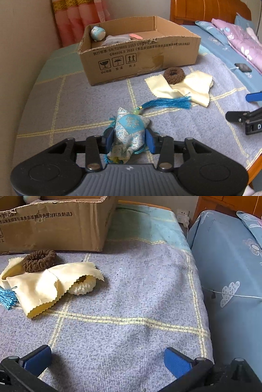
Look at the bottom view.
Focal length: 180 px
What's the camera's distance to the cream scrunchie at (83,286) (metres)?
The cream scrunchie at (83,286) sits about 0.188 m away.

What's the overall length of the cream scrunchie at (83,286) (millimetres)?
It's 29 mm long.

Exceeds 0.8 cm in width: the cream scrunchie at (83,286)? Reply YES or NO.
YES

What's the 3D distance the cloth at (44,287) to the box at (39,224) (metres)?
~0.094 m

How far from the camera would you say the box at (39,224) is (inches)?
8.0 in or so.

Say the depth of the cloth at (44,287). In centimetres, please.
Roughly 18.6 cm from the viewpoint.

